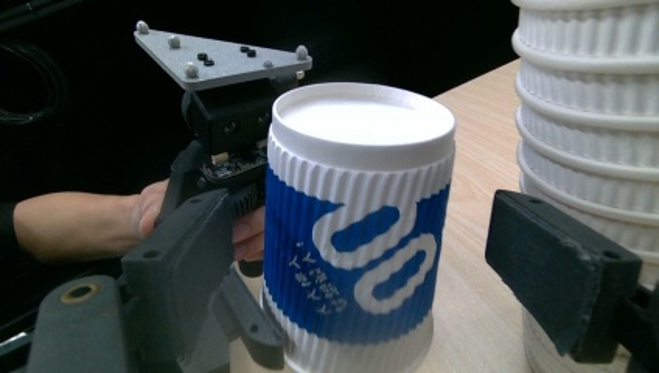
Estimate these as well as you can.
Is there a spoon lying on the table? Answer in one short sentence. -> No, there is no spoon in view on the table.
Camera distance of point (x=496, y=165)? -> Maybe 34.8 centimetres.
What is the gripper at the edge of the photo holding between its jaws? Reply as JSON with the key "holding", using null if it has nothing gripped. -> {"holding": null}
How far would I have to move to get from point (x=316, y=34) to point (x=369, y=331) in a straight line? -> The distance is about 110.0 centimetres.
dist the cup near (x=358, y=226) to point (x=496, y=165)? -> approx 31.0 centimetres
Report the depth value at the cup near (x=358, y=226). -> It's roughly 8.8 centimetres from the lens.
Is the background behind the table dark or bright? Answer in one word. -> Dark
